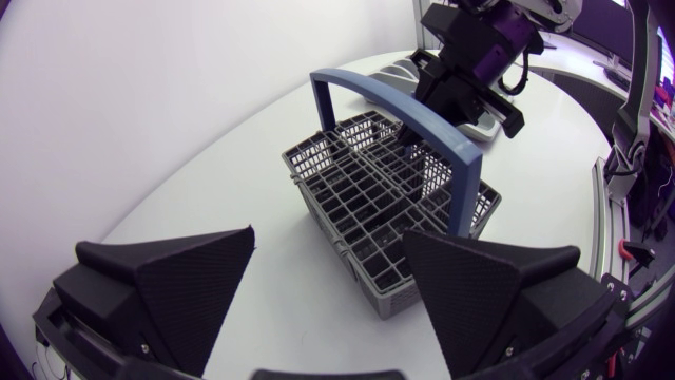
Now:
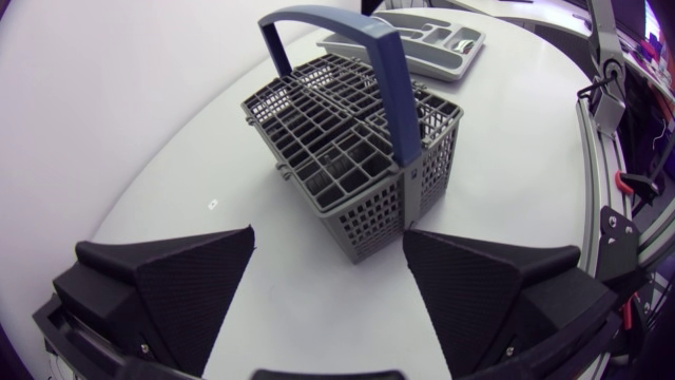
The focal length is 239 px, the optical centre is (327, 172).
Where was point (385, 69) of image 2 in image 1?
[466, 184]
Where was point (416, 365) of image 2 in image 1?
out of view
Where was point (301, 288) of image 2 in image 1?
[329, 338]
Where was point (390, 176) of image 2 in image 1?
hidden
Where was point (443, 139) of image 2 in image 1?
[483, 225]
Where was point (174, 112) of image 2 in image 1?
[199, 131]
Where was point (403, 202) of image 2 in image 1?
hidden
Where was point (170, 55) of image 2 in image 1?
[200, 71]
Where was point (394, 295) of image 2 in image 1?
[416, 349]
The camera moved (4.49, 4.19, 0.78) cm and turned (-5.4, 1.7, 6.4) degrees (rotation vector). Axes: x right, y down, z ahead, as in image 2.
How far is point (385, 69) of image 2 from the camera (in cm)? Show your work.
Match in image 1: (466, 184)
Lens distortion: too large to triangulate
Depth by eye ≈ 11.5 cm
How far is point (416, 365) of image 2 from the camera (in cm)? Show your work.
Match in image 1: out of view, so can't triangulate
Depth by eye ≈ 15.6 cm
